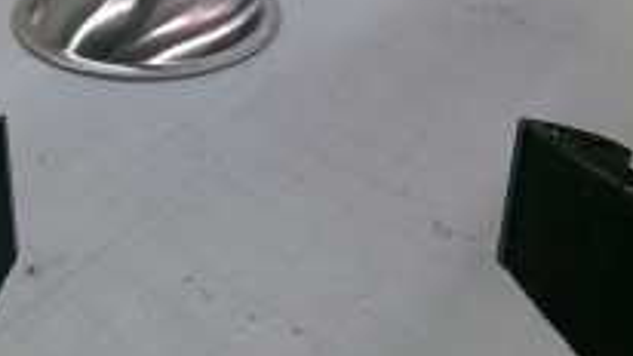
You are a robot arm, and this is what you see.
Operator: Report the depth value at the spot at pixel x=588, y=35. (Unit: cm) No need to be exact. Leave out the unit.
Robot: 41
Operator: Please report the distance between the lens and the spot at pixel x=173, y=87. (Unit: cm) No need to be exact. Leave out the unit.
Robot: 31
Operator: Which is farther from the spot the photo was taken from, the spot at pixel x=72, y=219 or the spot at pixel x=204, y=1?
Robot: spot at pixel x=204, y=1
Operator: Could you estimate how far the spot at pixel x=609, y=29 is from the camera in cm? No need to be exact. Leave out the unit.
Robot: 42
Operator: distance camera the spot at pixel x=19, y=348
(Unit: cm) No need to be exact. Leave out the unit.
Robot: 19
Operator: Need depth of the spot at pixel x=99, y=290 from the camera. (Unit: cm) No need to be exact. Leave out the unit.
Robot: 21
